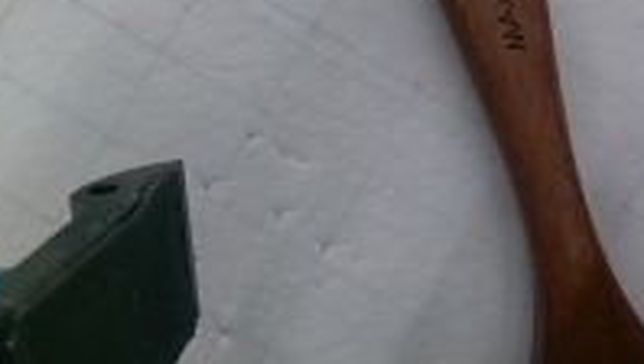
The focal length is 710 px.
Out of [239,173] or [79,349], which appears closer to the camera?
[79,349]

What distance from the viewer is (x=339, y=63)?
141mm

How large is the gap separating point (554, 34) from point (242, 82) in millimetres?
63

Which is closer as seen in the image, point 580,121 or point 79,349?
point 79,349

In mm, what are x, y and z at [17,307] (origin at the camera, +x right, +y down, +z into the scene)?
(-25, 10, 64)

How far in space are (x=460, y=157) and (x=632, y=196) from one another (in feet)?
0.116

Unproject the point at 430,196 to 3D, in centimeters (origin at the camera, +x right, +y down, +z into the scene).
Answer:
(2.2, 0.3, 13.8)

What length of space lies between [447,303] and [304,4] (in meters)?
0.066

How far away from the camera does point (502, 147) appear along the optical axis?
5.16 inches

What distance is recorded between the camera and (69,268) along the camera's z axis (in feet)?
0.235

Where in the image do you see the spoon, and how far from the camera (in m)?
(557,225), 0.127 m

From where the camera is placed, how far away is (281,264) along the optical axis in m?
0.141

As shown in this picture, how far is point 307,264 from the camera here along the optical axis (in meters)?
0.140

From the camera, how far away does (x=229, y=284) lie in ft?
0.465

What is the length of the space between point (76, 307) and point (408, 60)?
0.086m

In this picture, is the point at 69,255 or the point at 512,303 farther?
the point at 512,303

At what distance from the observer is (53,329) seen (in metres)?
0.068

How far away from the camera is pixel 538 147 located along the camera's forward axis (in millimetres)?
127
